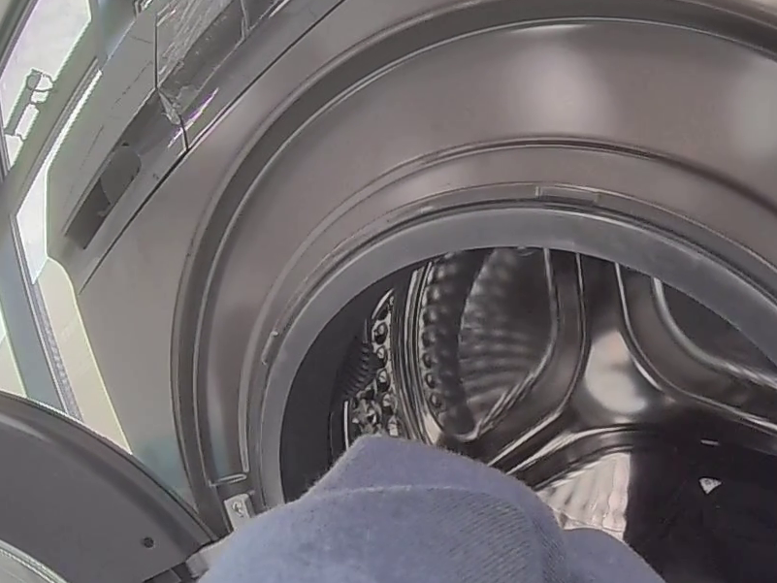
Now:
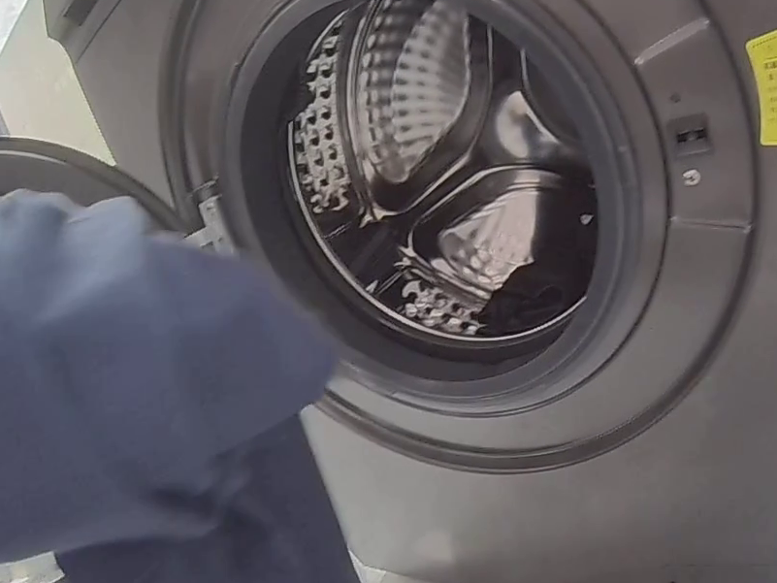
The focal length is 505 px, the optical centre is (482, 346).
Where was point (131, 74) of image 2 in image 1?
[141, 320]
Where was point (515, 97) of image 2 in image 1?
[612, 337]
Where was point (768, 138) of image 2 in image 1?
out of view
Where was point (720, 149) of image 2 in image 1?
out of view
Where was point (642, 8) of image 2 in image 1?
out of view
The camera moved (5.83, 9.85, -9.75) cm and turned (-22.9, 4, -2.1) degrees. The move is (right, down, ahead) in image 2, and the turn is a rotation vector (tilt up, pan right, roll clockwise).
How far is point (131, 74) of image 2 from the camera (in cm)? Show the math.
Same point in image 1: (141, 320)
Lens distortion: too large to triangulate
Depth ≈ 35.1 cm
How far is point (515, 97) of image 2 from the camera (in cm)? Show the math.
Same point in image 1: (612, 337)
Lens distortion: too large to triangulate
Depth ≈ 52.7 cm
